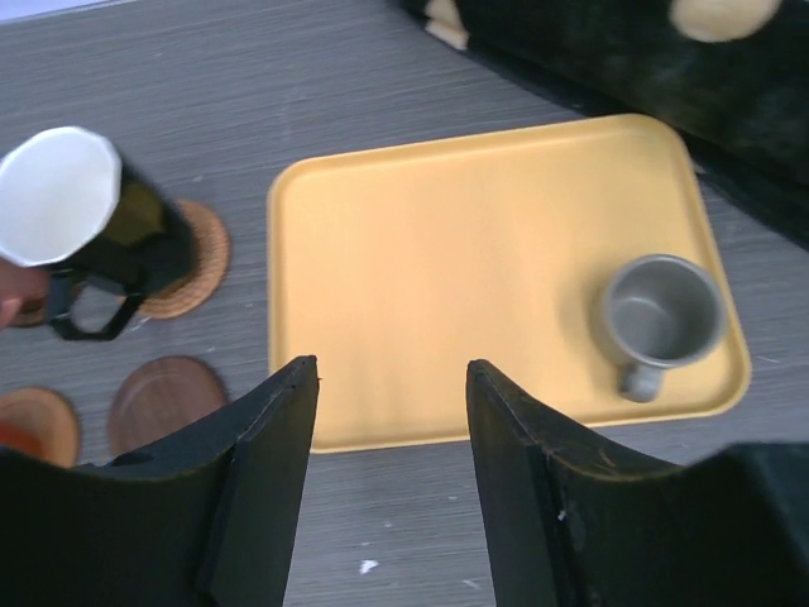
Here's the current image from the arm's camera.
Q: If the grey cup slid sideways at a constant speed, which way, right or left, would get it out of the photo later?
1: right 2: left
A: 2
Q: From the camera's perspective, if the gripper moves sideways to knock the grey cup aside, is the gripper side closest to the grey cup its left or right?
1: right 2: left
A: 1
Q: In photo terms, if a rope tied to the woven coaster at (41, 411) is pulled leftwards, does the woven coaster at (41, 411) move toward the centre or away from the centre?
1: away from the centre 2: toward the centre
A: 1
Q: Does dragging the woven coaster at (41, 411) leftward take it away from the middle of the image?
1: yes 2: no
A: 1
